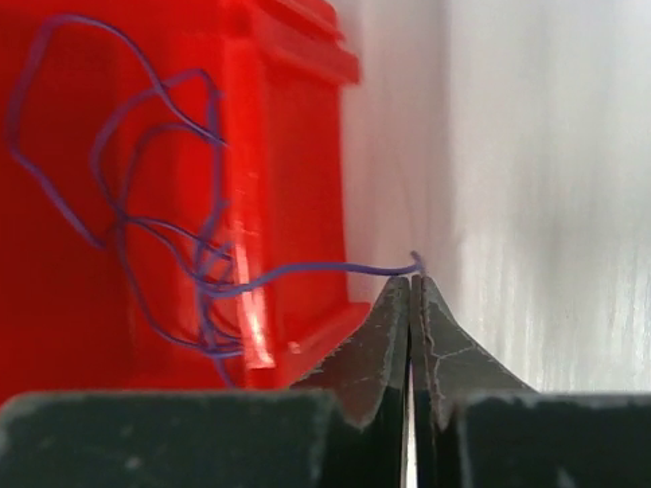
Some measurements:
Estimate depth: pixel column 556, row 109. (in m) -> 0.185 m
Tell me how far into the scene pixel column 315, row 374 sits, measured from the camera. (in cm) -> 8.7 cm
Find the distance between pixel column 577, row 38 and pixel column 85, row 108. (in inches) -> 7.1 in
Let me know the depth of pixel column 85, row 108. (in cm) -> 23.0 cm
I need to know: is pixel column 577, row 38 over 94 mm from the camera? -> yes
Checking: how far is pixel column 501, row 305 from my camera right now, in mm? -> 199 mm
